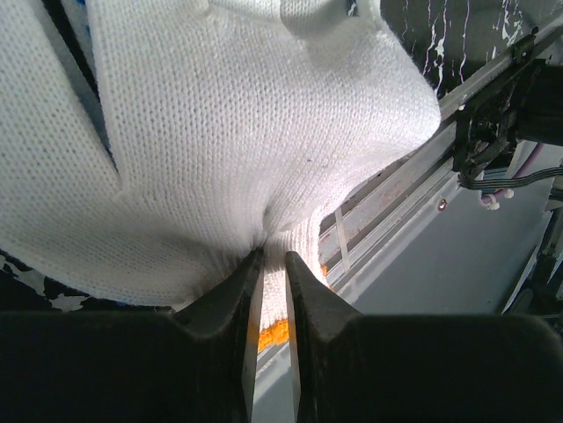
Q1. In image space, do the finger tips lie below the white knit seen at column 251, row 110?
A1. yes

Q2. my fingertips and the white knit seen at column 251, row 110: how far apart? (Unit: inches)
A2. 3.1

